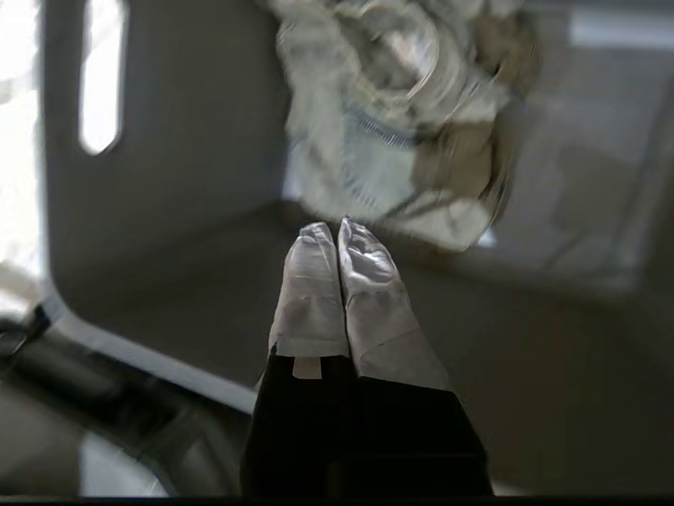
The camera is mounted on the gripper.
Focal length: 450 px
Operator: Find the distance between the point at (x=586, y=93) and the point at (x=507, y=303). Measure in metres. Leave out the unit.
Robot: 0.195
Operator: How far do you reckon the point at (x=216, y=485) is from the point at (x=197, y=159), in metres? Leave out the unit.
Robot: 0.245
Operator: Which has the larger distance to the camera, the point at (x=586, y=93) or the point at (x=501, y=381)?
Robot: point at (x=586, y=93)
